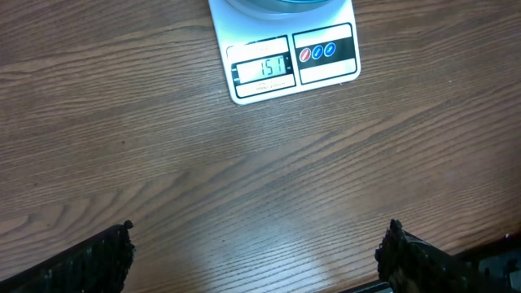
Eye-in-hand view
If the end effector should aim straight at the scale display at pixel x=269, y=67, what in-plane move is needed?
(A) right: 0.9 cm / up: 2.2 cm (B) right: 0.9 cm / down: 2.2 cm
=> A
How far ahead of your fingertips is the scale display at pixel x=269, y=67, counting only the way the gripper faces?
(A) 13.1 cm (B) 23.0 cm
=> B
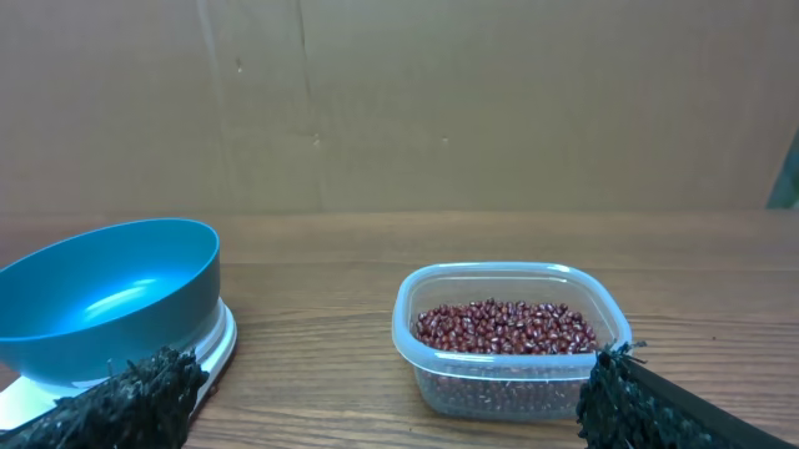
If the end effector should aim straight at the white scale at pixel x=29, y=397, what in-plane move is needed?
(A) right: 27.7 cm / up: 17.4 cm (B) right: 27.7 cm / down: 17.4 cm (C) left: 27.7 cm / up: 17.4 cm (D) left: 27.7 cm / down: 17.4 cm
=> D
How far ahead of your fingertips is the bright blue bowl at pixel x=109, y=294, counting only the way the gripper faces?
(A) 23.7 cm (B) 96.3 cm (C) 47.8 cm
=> A
